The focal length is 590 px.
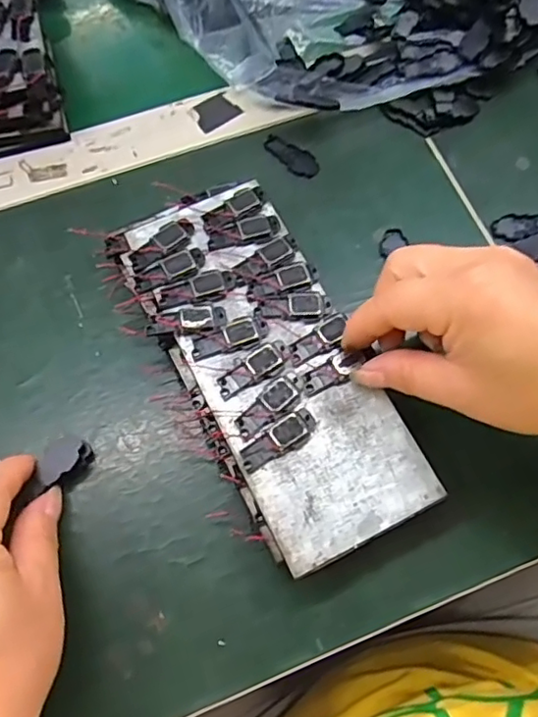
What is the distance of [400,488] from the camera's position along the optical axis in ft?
0.885

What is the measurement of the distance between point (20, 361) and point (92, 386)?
0.145ft

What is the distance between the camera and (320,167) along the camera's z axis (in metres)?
0.368

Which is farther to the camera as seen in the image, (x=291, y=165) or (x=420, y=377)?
(x=291, y=165)

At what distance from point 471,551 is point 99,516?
0.595ft

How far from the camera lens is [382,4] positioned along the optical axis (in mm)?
418

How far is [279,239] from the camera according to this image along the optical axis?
0.317 meters

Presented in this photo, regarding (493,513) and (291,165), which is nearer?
(493,513)

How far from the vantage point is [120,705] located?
10.14 inches

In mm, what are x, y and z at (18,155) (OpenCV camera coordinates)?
(-155, -126, 375)

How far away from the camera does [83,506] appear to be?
0.959ft

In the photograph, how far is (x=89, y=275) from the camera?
1.132ft

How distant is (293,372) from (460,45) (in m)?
0.261

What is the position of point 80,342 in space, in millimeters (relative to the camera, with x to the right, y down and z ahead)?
(-104, -8, 330)

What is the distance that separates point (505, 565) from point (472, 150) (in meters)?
0.251

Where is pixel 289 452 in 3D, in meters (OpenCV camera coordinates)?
(0.009, 0.044, 0.275)

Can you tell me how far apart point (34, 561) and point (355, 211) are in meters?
0.254

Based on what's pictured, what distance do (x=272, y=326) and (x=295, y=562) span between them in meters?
0.114

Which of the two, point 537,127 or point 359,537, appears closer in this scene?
point 359,537

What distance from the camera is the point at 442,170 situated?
1.214ft

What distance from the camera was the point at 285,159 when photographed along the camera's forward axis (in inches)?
14.64
